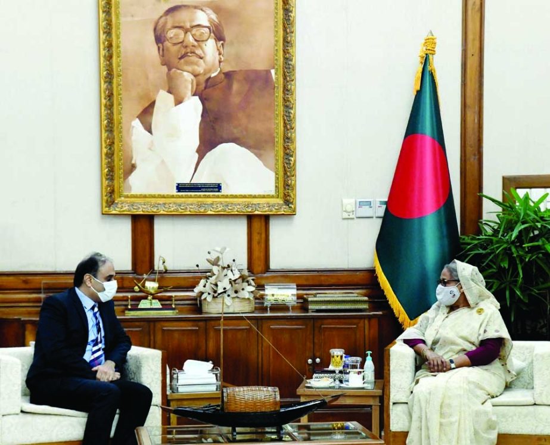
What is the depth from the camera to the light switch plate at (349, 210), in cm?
585.5
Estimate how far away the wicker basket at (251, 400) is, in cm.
376.4
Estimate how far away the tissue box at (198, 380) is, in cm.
476.2
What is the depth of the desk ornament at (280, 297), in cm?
554.7
